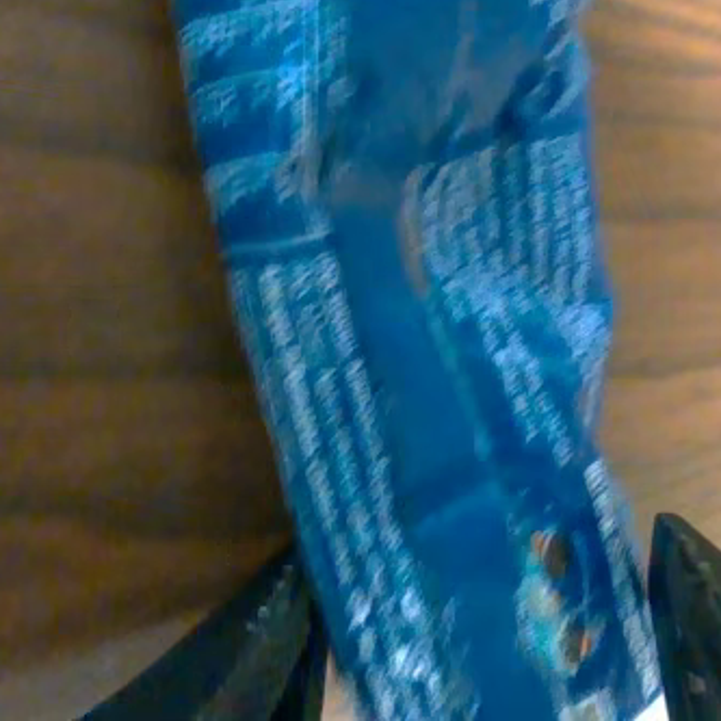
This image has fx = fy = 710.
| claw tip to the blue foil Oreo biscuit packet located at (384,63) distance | 3 in |
